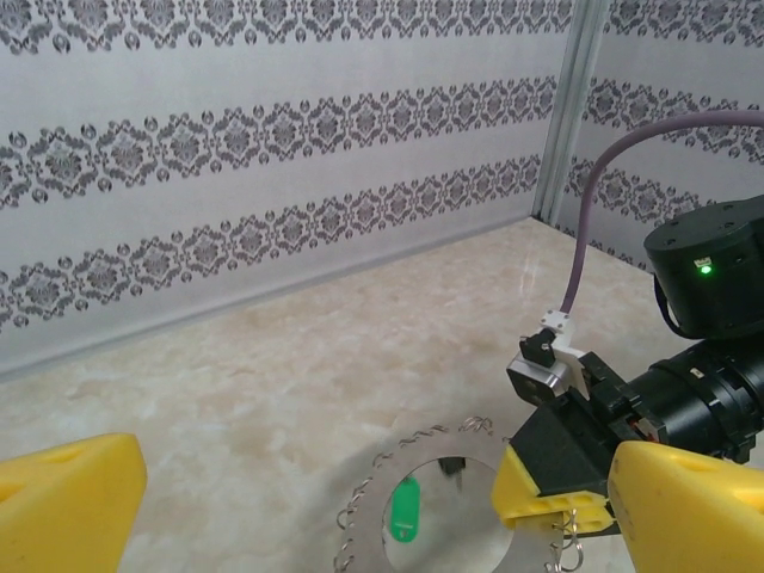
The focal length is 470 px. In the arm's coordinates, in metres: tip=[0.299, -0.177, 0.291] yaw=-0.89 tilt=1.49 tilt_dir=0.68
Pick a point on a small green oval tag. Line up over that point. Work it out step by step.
Small green oval tag: pixel (406, 511)
Where the gripper would land: below the picture
Offset right in the picture ≈ 0.030 m
Offset up in the picture ≈ 0.158 m
Picture right, in the arm's axes = (cos(yaw), sin(yaw)) = (cos(-0.89), sin(-0.89)) = (0.629, -0.777)
Picture up, in the arm's axes = (-sin(yaw), cos(yaw)) = (0.777, 0.629)
Move = offset right × picture right + offset up × picture up = 0.030 × (0.629, -0.777) + 0.158 × (0.777, 0.629) = (0.142, 0.076) m
New position = tip + move = (0.299, -0.177) + (0.142, 0.076) = (0.441, -0.101) m
Distance to move = √(0.142² + 0.076²) = 0.161 m
Already lined up (within 0.02 m)? 0.161 ≥ 0.02, so no
